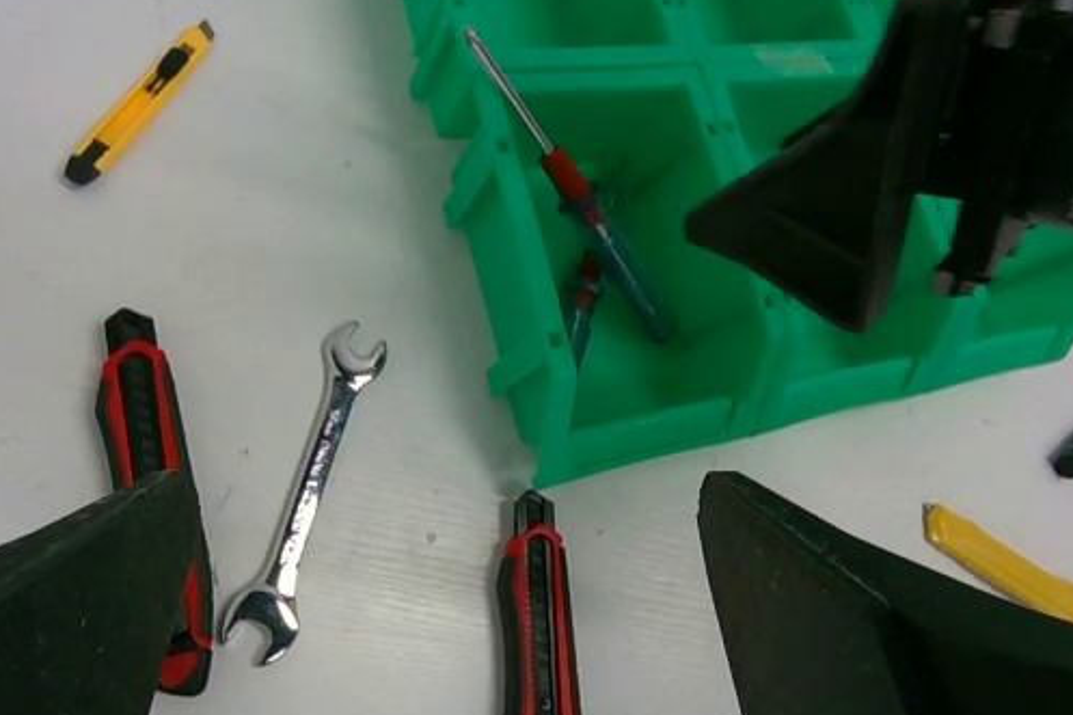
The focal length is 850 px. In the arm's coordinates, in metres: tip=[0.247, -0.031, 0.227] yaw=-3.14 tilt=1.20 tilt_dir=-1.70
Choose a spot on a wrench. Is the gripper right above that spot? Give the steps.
Wrench: pixel (264, 605)
Going straight down, the gripper lands at: (293, 582)
Error right in the image ≈ -0.011 m
Error up in the image ≈ -0.010 m
Image right, in the arm's axes = (cos(yaw), sin(yaw)) = (cos(-3.14), sin(-3.14)) = (-1.000, -0.002)
Image up, in the arm's axes = (-sin(yaw), cos(yaw)) = (0.002, -1.000)
Move = error right · image right + error up · image up = -0.011 · (-1.000, -0.002) + (-0.010) · (0.002, -1.000) = (0.011, 0.010) m
Target = tip + move = (0.247, -0.031) + (0.011, 0.010) = (0.258, -0.021) m
Distance to move = √(0.011² + 0.010²) = 0.015 m
Lined up (within 0.02 m)? 0.015 < 0.02, so yes
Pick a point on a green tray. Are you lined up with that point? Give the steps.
Green tray: pixel (676, 16)
Going straight down, the gripper lands at: (293, 582)
Error right in the image ≈ 0.159 m
Error up in the image ≈ 0.267 m
Image right, in the arm's axes = (cos(yaw), sin(yaw)) = (cos(-3.14), sin(-3.14)) = (-1.000, -0.002)
Image up, in the arm's axes = (-sin(yaw), cos(yaw)) = (0.002, -1.000)
Move = error right · image right + error up · image up = 0.159 · (-1.000, -0.002) + 0.267 · (0.002, -1.000) = (-0.158, -0.267) m
Target = tip + move = (0.247, -0.031) + (-0.158, -0.267) = (0.089, -0.298) m
Distance to move = √((-0.158)² + (-0.267)²) = 0.310 m
Lined up (within 0.02 m)? 0.310 ≥ 0.02, so no
